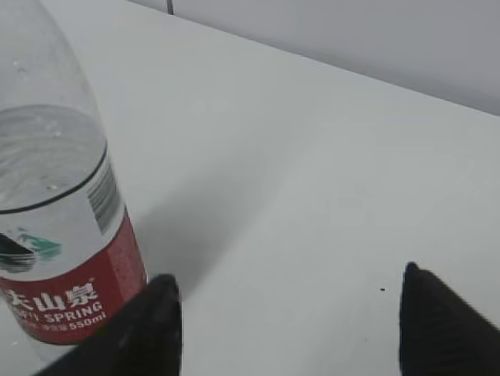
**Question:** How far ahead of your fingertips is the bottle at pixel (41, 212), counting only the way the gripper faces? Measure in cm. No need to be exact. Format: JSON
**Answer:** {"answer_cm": 7}

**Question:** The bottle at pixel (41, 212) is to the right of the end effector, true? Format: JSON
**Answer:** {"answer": false}

